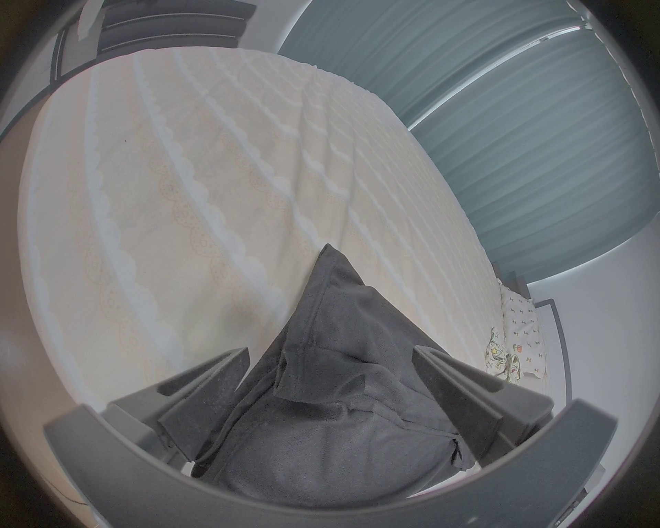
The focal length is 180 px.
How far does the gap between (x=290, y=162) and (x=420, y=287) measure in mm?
269

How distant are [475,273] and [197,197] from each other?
86.7 centimetres

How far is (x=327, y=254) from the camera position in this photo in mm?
170

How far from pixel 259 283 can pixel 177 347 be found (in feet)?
0.240

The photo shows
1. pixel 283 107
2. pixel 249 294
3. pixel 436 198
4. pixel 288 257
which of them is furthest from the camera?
pixel 436 198

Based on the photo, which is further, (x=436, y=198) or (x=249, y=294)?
(x=436, y=198)

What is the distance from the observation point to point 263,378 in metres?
0.104

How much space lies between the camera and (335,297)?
154mm

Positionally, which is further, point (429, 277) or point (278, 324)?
point (429, 277)

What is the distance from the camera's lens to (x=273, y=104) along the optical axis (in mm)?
225

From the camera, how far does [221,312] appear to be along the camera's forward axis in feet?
0.358

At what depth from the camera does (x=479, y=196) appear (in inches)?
44.01

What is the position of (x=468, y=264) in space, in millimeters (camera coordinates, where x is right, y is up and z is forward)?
(518, -2, 563)

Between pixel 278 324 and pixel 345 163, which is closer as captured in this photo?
pixel 278 324

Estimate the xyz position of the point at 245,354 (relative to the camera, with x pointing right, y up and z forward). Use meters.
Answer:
(-0.047, -0.051, 0.088)

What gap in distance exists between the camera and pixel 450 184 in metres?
1.207

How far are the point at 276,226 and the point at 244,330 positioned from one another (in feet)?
0.303

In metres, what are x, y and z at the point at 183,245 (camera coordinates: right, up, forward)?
(-0.105, 0.013, 0.107)

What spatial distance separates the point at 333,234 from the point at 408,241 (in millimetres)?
173

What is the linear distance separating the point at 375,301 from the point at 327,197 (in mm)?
136

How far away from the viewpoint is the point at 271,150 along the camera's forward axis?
185 mm

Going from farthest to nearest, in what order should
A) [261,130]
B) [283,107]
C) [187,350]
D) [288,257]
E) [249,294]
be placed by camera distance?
[283,107] → [261,130] → [288,257] → [249,294] → [187,350]

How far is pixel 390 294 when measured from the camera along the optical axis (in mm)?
224
